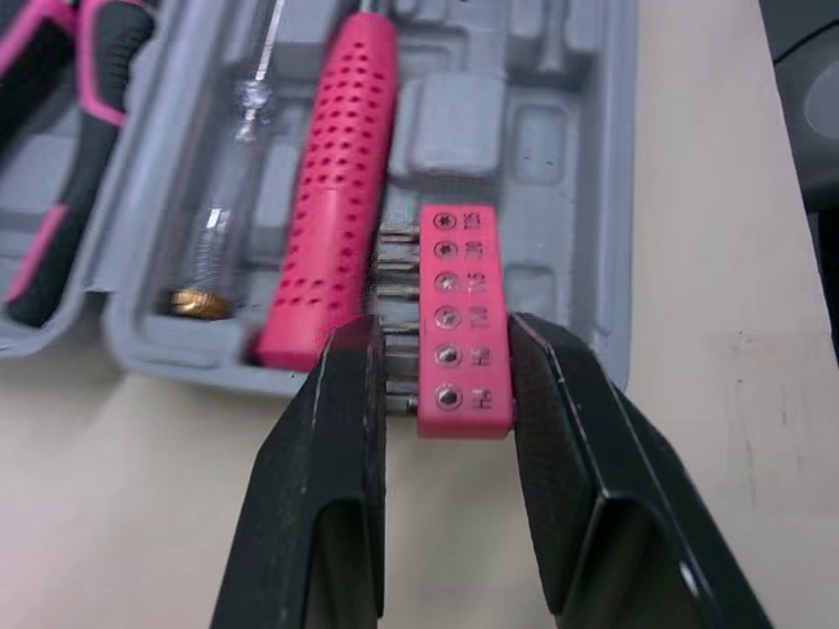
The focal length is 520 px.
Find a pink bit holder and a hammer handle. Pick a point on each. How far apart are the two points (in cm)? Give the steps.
Pink bit holder: pixel (464, 323), depth ~ 9.7 cm
Hammer handle: pixel (327, 195), depth ~ 12.7 cm
Difference across the image ~ 4.4 cm
Depth difference = 12.7 - 9.7 = 3.0 cm
Distance = sqrt(difference across the image**2 + depth difference**2) = sqrt(4.4**2 + 3.0**2) = 5.3 cm
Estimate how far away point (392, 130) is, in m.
0.139
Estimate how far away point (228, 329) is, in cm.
11.9
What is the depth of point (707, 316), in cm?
13.4
